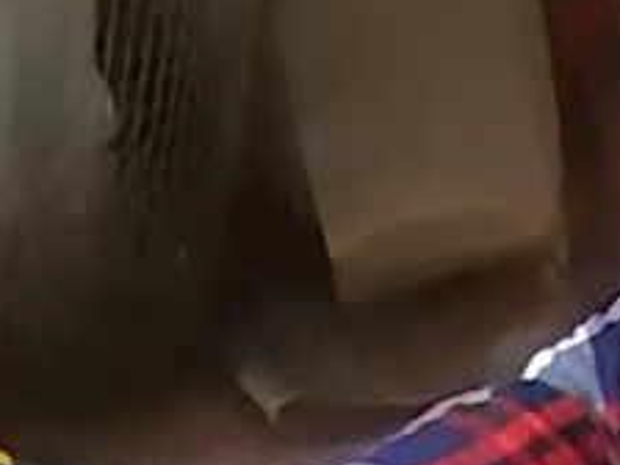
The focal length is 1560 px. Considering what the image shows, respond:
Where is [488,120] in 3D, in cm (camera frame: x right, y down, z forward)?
(14.3, -9.0, 124.0)

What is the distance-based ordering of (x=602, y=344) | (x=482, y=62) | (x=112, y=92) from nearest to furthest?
(x=602, y=344)
(x=112, y=92)
(x=482, y=62)

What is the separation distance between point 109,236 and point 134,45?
0.524 ft

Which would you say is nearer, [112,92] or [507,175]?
[112,92]

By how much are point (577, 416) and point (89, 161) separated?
556 mm

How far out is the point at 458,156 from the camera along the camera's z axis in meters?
1.20

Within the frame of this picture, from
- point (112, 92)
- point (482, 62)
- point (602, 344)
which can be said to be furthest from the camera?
point (482, 62)

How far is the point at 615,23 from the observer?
4.356ft

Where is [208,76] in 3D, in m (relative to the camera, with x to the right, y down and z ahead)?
(-0.061, -0.094, 0.945)

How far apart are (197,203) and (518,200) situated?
341mm

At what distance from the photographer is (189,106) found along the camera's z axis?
94.9cm

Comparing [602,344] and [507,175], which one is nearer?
[602,344]

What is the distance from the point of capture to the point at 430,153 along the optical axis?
46.18 inches

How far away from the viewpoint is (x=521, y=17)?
1267mm

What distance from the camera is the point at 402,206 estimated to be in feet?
3.75

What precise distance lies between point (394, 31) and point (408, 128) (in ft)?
0.24

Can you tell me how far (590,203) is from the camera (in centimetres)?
127.3

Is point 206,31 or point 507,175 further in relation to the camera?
point 507,175

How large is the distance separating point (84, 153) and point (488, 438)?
54.7cm

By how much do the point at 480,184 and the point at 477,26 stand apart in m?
0.12

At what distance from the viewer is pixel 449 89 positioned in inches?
46.76

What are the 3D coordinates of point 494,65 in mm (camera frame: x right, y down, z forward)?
(147, -134, 1236)

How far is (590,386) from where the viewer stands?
0.41 meters
